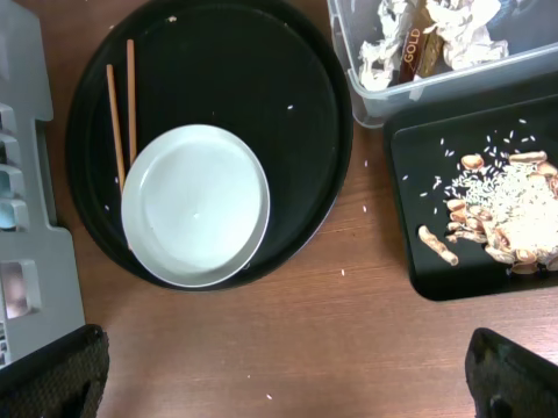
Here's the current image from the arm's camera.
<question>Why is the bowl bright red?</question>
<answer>It isn't red; the bowl is white.</answer>
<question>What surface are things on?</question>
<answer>They are on a brown wooden surface.</answer>
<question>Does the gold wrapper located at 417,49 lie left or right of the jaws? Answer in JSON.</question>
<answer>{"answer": "right"}</answer>
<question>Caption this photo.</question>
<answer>A gripper's view of a white bowl and two sticks on a round tray, beside other containers.</answer>
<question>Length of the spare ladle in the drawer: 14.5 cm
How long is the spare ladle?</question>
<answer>The spare ladle is 14.5 cm long.</answer>
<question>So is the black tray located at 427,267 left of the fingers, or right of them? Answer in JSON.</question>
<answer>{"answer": "right"}</answer>
